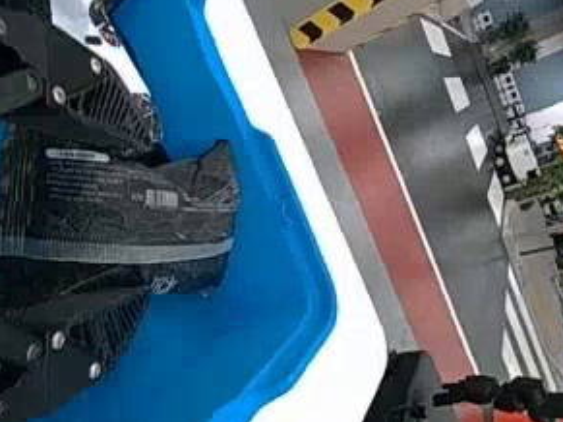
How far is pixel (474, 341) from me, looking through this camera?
Around 324.7cm.
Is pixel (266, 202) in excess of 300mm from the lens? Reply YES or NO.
NO.
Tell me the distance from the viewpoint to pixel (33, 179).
Around 19.4cm.
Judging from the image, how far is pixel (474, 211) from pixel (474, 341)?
Around 186.8cm.
